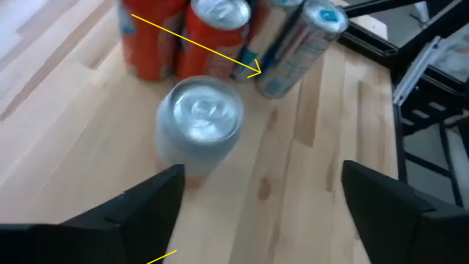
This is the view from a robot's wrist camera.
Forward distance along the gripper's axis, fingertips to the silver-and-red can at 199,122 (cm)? 6.9
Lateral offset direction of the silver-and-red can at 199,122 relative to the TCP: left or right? left
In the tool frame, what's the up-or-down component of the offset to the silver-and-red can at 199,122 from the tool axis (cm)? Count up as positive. 0.4
